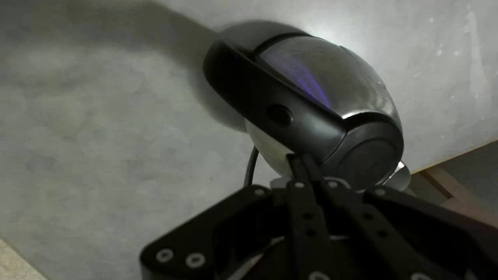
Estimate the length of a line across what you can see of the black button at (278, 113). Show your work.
True size ≈ 1.9 cm
Opposite edges: (267, 108), (291, 120)
Size in the image = √((291 - 267)² + (120 - 108)²) = 27 px
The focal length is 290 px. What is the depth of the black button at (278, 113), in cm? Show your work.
Depth = focal length × true size / size in the image = 290 × 1.9 / 27 = 20.4 cm
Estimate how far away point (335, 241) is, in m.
0.10
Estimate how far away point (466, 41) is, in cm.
42.8
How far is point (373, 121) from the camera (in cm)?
21.4
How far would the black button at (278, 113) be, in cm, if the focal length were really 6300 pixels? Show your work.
Depth = focal length × true size / size in the image = 6300 × 1.9 / 27 = 443.3 cm
